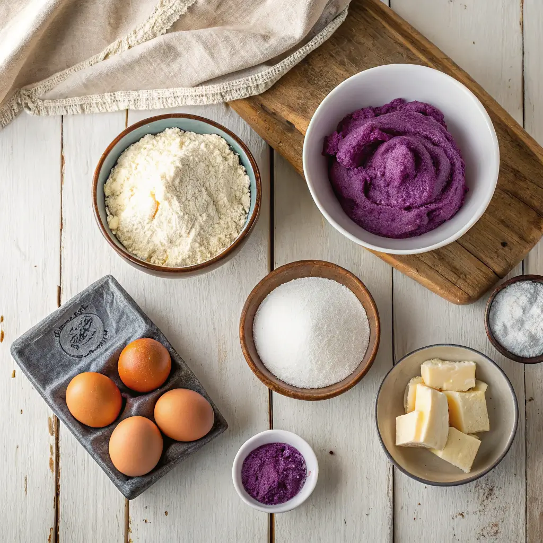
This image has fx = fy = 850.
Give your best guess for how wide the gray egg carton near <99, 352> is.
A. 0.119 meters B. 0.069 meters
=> A.
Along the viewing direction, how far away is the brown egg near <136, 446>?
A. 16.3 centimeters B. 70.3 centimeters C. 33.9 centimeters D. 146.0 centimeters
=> B.
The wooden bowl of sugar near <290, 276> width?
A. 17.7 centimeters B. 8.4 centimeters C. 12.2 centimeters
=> C.
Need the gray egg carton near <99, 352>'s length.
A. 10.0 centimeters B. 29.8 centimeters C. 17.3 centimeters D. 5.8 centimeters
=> C.
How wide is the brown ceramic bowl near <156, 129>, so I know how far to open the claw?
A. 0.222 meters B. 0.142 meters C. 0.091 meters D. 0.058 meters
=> B.
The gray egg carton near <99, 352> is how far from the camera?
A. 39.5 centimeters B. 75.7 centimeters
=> B.
